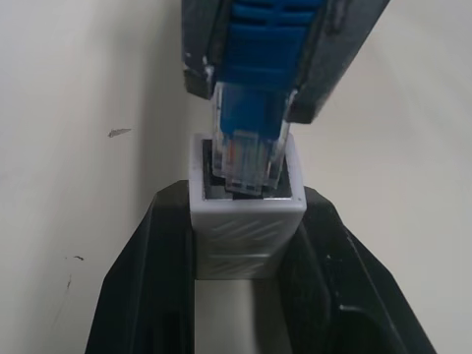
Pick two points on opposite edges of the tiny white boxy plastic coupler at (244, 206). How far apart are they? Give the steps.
Physical size ≈ 2.0 cm
Edge pixels: (190, 206), (306, 206)
Size in the image = 306 - 190 = 116 px
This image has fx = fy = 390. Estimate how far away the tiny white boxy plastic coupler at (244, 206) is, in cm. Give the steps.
Depth = focal length × physical size / size in the image = 390 × 2.0 / 116 = 6.7 cm
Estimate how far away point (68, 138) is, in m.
0.117
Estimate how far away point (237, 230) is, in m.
0.071
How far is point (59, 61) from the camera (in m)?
0.138
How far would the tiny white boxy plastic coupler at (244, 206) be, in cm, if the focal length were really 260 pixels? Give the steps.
Depth = focal length × physical size / size in the image = 260 × 2.0 / 116 = 4.5 cm
